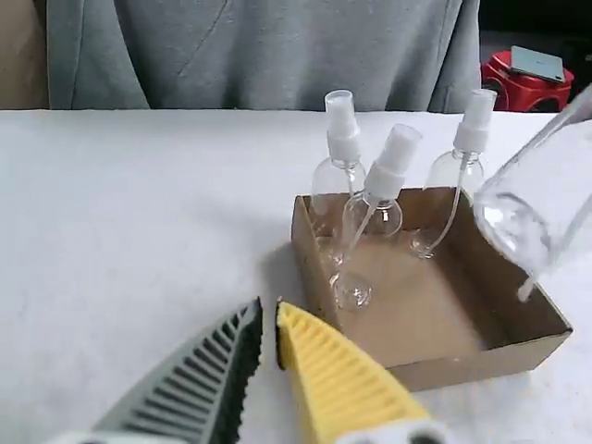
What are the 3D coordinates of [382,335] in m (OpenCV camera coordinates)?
(0.065, 0.087, 0.321)

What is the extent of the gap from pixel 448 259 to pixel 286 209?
0.16 m

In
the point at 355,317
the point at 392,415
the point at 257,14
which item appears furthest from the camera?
the point at 257,14

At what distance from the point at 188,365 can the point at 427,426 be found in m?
0.05

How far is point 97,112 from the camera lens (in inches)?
20.07

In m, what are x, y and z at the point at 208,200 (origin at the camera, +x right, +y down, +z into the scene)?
(-0.088, -0.021, 0.408)

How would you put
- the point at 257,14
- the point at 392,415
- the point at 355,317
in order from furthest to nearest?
1. the point at 257,14
2. the point at 355,317
3. the point at 392,415

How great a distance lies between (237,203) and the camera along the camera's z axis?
40.6cm

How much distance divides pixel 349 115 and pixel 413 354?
18.0 cm

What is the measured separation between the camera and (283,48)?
19.94 inches

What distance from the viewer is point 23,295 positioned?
0.32 m

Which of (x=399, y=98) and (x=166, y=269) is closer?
(x=166, y=269)

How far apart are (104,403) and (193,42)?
39.9 cm

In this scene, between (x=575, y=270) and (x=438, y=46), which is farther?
(x=438, y=46)

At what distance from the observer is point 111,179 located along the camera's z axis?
42.4 centimetres

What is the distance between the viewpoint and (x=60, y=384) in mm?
276

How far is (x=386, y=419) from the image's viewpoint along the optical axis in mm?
83

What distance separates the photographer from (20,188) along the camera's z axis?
1.348ft

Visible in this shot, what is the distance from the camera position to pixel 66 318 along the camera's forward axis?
31.0cm

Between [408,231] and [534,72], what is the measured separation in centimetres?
127.0

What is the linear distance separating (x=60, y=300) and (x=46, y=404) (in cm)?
8.2

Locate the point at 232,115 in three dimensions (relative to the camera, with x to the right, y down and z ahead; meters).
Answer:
(-0.081, -0.133, 0.518)

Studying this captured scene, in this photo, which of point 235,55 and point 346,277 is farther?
point 235,55
